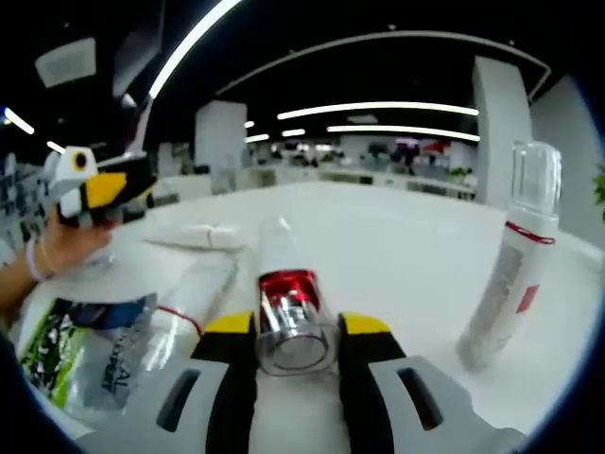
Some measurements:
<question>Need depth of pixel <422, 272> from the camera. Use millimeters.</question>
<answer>Roughly 175 millimeters.</answer>
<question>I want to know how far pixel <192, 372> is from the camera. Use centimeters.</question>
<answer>Roughly 5.2 centimeters from the viewpoint.</answer>
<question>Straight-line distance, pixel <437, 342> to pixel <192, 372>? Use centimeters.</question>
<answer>I get 13.5 centimeters.</answer>
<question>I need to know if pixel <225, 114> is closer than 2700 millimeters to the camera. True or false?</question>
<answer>False.</answer>
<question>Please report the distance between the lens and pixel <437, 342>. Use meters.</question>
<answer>About 0.091 meters from the camera.</answer>
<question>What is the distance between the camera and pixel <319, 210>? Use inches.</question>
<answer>17.0 inches, roughly.</answer>
